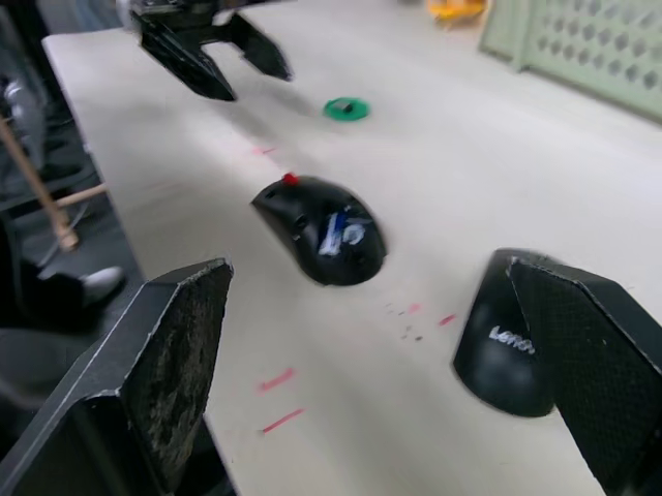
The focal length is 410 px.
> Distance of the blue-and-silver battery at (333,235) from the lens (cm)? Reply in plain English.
The distance from the camera to the blue-and-silver battery at (333,235) is 24.9 centimeters.
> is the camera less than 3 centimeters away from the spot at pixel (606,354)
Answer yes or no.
no
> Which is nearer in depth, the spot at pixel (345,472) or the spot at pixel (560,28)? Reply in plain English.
Comparing the spot at pixel (345,472) with the spot at pixel (560,28), the nearer to the camera is the spot at pixel (345,472).
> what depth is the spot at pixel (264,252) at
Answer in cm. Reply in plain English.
In this image, the depth of the spot at pixel (264,252) is roughly 27.4 centimeters.
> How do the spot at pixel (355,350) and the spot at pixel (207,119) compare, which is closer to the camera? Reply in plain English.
Looking at the spot at pixel (355,350) and the spot at pixel (207,119), the camera sits closer to the spot at pixel (355,350).
